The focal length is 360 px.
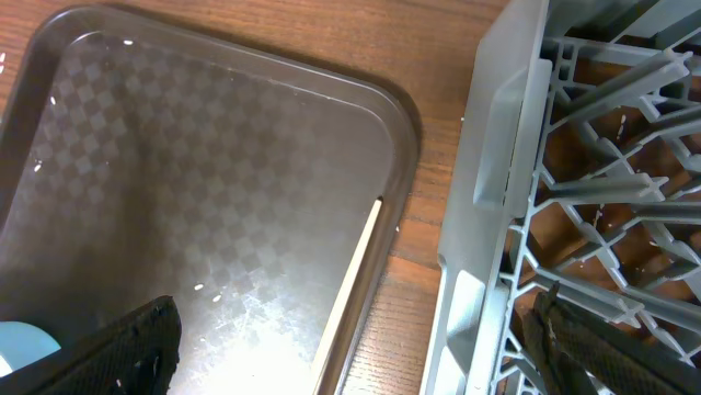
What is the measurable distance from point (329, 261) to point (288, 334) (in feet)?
0.192

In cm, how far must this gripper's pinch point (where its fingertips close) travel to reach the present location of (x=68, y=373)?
5.9

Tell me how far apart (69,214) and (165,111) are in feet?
0.357

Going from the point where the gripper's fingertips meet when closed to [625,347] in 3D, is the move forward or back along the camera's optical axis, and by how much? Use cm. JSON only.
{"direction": "back", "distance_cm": 3.0}

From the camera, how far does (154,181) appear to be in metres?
0.261

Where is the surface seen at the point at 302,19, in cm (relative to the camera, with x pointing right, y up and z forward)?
(-3.2, 12.8, 25.6)

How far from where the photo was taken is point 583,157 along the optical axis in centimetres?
22.7

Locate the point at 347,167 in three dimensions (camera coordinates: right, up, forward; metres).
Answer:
(0.000, 0.020, 0.247)

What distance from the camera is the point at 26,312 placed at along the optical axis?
0.881 ft

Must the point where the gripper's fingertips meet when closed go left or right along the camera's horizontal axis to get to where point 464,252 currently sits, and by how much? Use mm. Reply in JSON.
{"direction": "right", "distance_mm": 60}

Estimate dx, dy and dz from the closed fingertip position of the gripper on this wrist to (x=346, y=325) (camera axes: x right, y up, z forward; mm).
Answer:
(0, -54, 149)

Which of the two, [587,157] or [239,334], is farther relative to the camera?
[239,334]

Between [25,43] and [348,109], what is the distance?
10.35 inches

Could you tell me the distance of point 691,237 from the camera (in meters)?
0.218

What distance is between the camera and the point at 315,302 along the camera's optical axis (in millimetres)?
247

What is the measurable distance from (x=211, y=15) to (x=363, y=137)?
0.146 meters

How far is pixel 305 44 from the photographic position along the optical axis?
0.255 meters

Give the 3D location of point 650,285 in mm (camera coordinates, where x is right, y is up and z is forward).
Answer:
(177, -52, 205)

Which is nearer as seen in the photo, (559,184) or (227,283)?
(559,184)

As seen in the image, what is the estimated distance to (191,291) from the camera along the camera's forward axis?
0.256 m

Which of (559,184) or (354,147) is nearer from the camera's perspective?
(559,184)

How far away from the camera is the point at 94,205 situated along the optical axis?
266mm

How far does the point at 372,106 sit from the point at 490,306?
6.01 inches

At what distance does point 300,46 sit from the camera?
0.837ft
